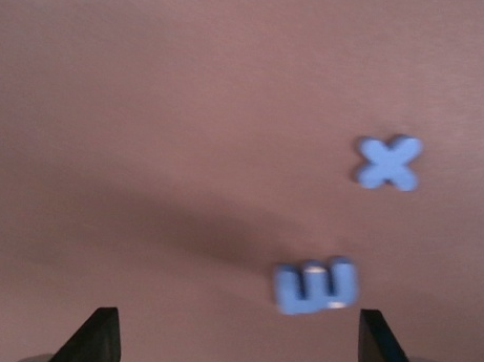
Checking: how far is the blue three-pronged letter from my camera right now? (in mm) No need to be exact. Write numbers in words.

One hundred ninety-three millimetres.

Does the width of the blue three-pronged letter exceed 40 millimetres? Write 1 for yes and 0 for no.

0

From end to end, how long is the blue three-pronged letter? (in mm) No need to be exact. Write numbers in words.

Thirty-nine millimetres.

